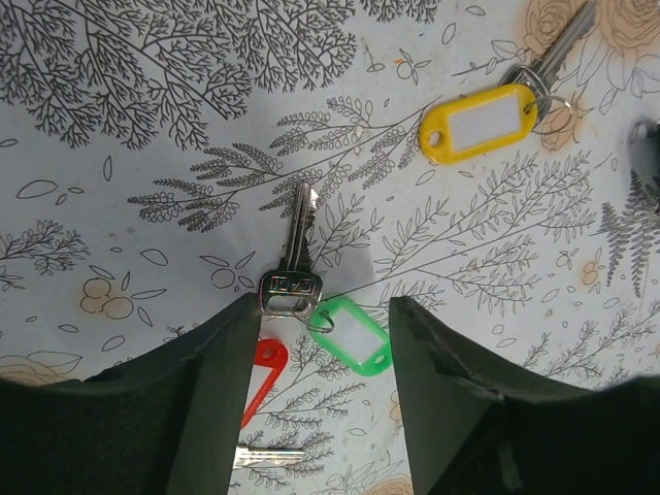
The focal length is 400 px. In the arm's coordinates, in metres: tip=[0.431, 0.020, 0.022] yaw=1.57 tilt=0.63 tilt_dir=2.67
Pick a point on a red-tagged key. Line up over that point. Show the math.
Red-tagged key: pixel (263, 371)
Where the gripper would land: (316, 294)
Error right in the picture ~ -0.021 m
Error up in the picture ~ -0.033 m
Picture right, in the arm's axes = (cos(yaw), sin(yaw)) = (cos(1.57), sin(1.57)) = (0.001, 1.000)
Picture up, in the arm's axes = (-sin(yaw), cos(yaw)) = (-1.000, 0.001)
Move = error right * picture right + error up * picture up = -0.021 * (0.001, 1.000) + (-0.033) * (-1.000, 0.001) = (0.033, -0.021) m
New position = tip + move = (0.431, 0.020) + (0.033, -0.021) = (0.464, -0.001) m
Length of the move = sqrt(0.033**2 + (-0.021)**2) = 0.039 m
Lined up to begin with (within 0.02 m)? 0.039 >= 0.02, so no
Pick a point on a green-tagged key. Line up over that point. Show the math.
Green-tagged key: pixel (299, 248)
Where the gripper would land: (316, 294)
Error right in the picture ~ -0.006 m
Error up in the picture ~ 0.019 m
Picture right, in the arm's axes = (cos(yaw), sin(yaw)) = (cos(1.57), sin(1.57)) = (0.001, 1.000)
Picture up, in the arm's axes = (-sin(yaw), cos(yaw)) = (-1.000, 0.001)
Move = error right * picture right + error up * picture up = -0.006 * (0.001, 1.000) + 0.019 * (-1.000, 0.001) = (-0.019, -0.006) m
New position = tip + move = (0.431, 0.020) + (-0.019, -0.006) = (0.412, 0.014) m
Length of the move = sqrt((-0.019)**2 + (-0.006)**2) = 0.01992 m
Lined up to begin with (within 0.02 m)? 0.01992 < 0.02, so yes
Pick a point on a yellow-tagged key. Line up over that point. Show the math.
Yellow-tagged key: pixel (477, 122)
Where the gripper would land: (316, 294)
Error right in the picture ~ 0.062 m
Error up in the picture ~ 0.064 m
Picture right, in the arm's axes = (cos(yaw), sin(yaw)) = (cos(1.57), sin(1.57)) = (0.001, 1.000)
Picture up, in the arm's axes = (-sin(yaw), cos(yaw)) = (-1.000, 0.001)
Move = error right * picture right + error up * picture up = 0.062 * (0.001, 1.000) + 0.064 * (-1.000, 0.001) = (-0.064, 0.062) m
New position = tip + move = (0.431, 0.020) + (-0.064, 0.062) = (0.367, 0.082) m
Length of the move = sqrt((-0.064)**2 + 0.062**2) = 0.089 m
Lined up to begin with (within 0.02 m)? 0.089 >= 0.02, so no
